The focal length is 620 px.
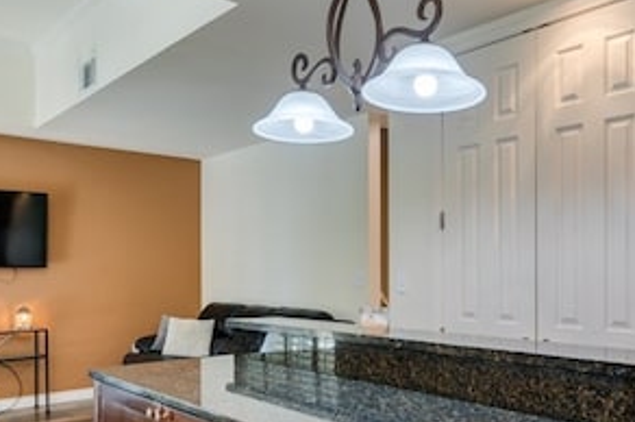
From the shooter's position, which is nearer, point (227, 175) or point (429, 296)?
point (429, 296)

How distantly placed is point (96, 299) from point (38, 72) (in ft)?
7.35

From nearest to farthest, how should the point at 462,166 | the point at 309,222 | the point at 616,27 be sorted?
the point at 616,27
the point at 462,166
the point at 309,222

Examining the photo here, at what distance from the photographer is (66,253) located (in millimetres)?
6566

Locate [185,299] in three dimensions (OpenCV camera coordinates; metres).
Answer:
(-1.43, 1.02, 7.29)

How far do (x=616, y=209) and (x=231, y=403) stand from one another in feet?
6.05

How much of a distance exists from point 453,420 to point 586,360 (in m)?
0.36

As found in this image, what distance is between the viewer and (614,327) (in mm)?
2550

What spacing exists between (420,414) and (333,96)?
3416mm

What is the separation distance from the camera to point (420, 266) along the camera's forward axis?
3.53m

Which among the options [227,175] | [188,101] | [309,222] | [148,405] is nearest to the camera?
[148,405]

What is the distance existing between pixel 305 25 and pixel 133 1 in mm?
1405

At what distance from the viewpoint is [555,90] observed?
2.87 meters

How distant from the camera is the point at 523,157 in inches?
118

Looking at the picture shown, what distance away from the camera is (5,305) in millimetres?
6241

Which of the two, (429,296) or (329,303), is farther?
(329,303)

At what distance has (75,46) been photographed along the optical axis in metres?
5.15

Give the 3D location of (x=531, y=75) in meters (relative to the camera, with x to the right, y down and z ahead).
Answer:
(1.06, -0.66, 3.00)

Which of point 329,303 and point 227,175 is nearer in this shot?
point 329,303

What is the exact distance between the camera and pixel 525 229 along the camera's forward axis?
9.69 feet

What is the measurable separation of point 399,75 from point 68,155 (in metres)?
5.48

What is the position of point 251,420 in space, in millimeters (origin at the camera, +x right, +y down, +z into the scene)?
(-153, 515, 1523)

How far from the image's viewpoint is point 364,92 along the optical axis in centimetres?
207
